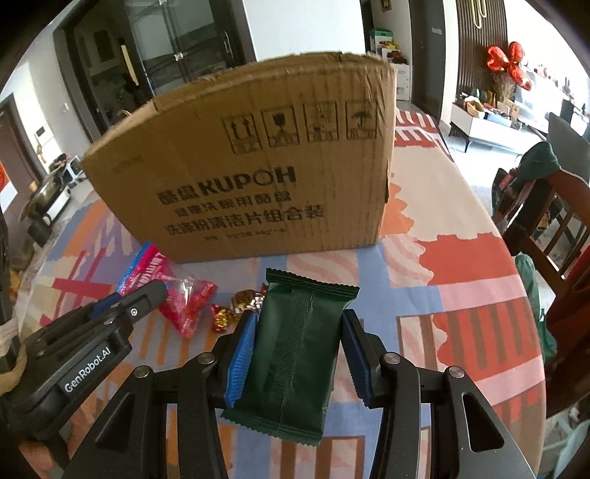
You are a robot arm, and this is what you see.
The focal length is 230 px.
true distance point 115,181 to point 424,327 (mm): 258
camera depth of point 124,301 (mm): 109
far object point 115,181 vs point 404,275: point 404,275
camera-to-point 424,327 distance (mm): 145
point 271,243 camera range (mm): 188
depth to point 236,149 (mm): 116
